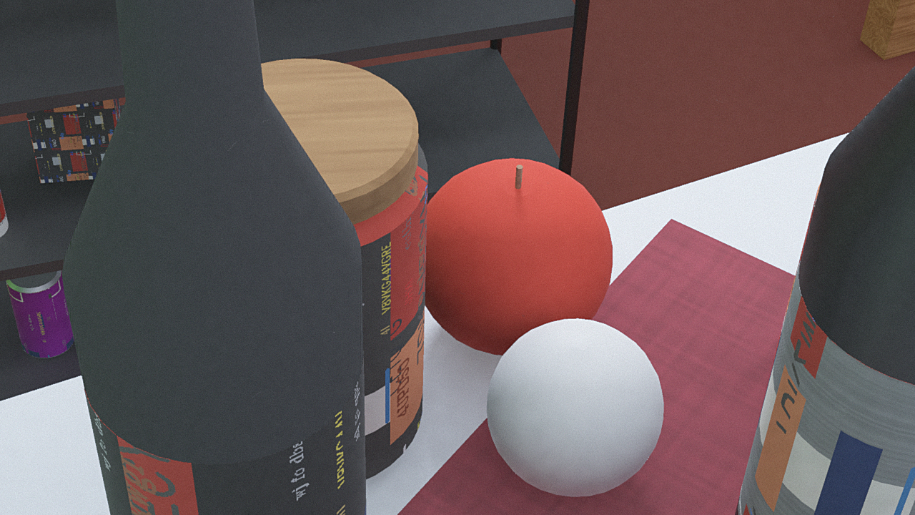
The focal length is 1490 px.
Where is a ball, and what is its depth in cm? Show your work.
Location: (575, 408)
Opposite edges: (512, 345), (638, 470)
Span in the image = √((638 - 512)² + (470 - 345)²) = 177 px
Actual span ≈ 6.4 cm
Distance = focal length × actual span / span in the image = 1490 × 6.4 / 177 = 53.9 cm
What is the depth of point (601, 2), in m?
2.510
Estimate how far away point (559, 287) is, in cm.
56.9
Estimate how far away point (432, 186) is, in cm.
177.8
